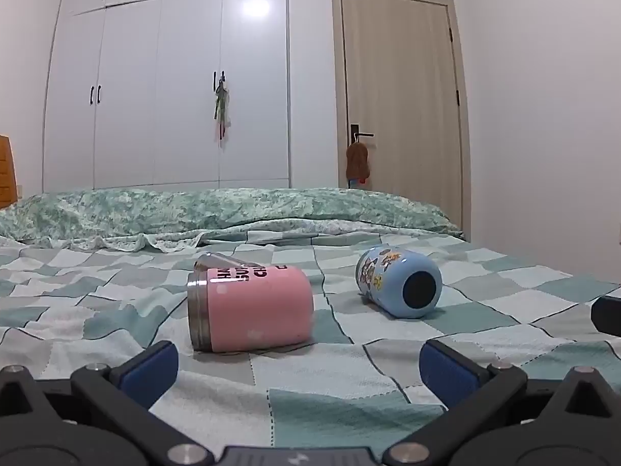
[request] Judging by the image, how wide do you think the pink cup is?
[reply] 3.1 in
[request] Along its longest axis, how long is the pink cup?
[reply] 4.5 in
